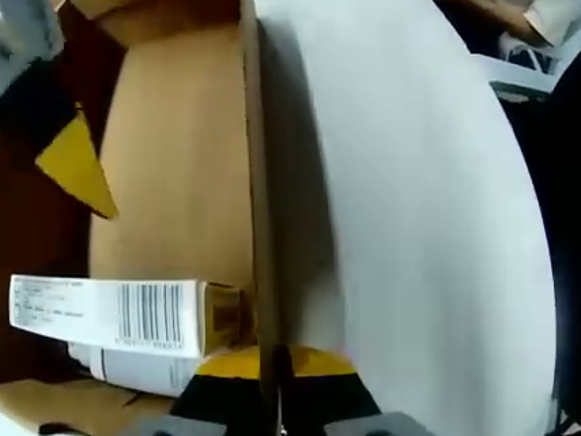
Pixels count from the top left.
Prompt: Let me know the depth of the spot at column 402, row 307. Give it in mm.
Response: 151mm

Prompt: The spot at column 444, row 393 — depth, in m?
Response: 0.135m

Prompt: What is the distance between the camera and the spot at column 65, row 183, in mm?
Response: 72mm

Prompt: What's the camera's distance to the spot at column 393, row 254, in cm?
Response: 15.9cm

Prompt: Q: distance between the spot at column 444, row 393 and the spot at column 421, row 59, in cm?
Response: 24.6cm

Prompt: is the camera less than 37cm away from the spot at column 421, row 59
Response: yes

